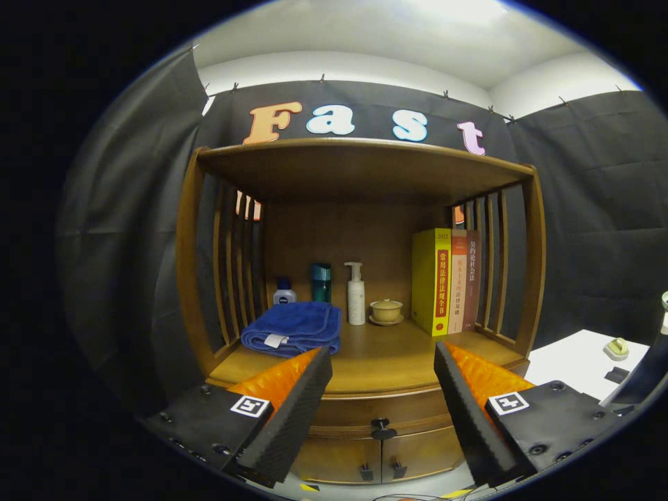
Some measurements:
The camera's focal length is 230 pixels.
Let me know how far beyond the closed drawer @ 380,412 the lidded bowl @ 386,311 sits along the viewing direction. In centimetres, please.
28.1 cm
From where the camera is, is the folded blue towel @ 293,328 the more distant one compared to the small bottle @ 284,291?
No
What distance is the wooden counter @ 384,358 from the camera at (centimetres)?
36.5 cm
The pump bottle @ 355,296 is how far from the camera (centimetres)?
57.9 cm
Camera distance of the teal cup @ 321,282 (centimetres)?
58.4 cm
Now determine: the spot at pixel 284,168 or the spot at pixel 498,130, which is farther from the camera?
The spot at pixel 498,130
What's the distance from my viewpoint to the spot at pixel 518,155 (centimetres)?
91.7 cm
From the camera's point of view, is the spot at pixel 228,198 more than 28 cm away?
Yes
